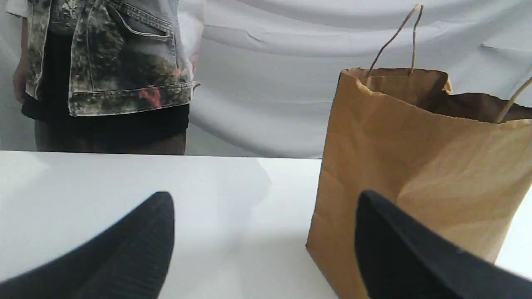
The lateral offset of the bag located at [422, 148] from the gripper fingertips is 15.0 cm to the right.
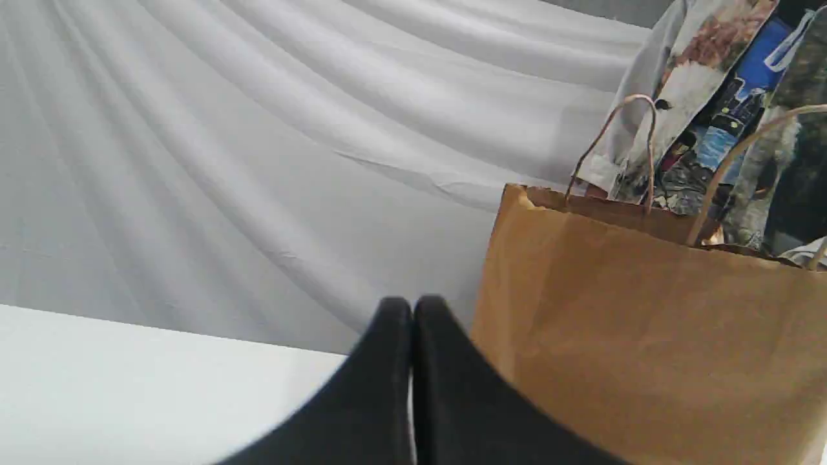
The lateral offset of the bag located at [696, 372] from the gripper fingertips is 15.2 cm to the right.
